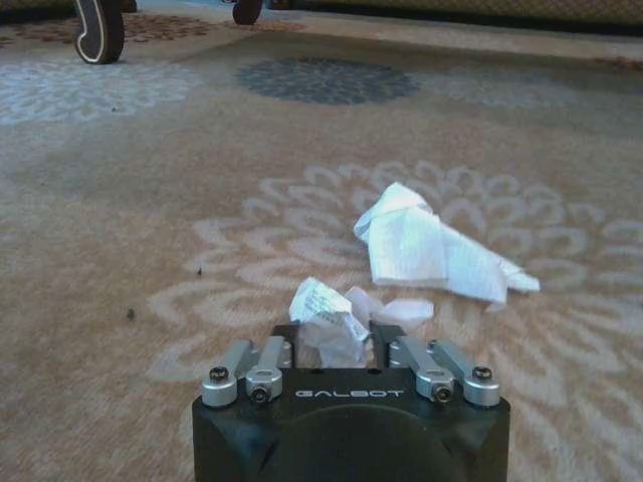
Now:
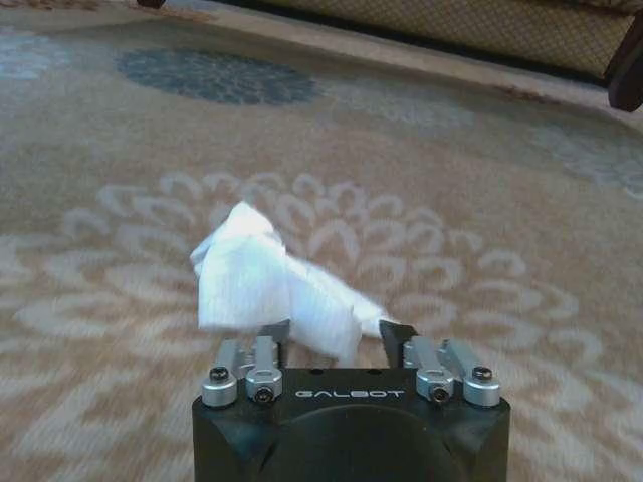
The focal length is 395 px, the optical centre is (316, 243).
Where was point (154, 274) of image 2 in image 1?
[323, 244]
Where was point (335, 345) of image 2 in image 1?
[490, 293]
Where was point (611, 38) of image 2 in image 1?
out of view
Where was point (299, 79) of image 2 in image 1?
[395, 75]
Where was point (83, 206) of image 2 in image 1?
[254, 196]
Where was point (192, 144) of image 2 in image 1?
[320, 141]
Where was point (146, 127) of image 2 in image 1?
[278, 130]
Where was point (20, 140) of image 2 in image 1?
[191, 148]
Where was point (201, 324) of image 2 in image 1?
[375, 279]
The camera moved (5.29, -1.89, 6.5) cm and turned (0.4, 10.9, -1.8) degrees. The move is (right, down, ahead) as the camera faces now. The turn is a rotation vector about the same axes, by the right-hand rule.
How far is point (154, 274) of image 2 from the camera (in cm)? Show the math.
Match in image 1: (323, 244)
Lens distortion: small
Corrected for the turn = (323, 244) rotated by (-0.4, -10.9, 1.8) degrees = (247, 246)
Parallax in x = 247 - 154 = 93 px
Pixels from centre = 247 - 316 = -69 px
Depth = (focal length * move right - pixels from centre * move ahead) / parallax = (395 * 5.29 - (-69) * 6.5) / 93 = (2089.55 - (-448.5)) / 93 = 2538.05 / 93 = 27.3 cm
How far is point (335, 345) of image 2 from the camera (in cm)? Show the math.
Match in image 1: (490, 293)
Lens distortion: small
Corrected for the turn = (490, 293) rotated by (-0.4, -10.9, 1.8) degrees = (405, 297)
Parallax in x = 405 - 335 = 70 px
Pixels from centre = 405 - 316 = 89 px
Depth = (focal length * move right - pixels from centre * move ahead) / parallax = (395 * 5.29 - 89 * 6.5) / 70 = (2089.55 - 578.5) / 70 = 1511.05 / 70 = 21.6 cm
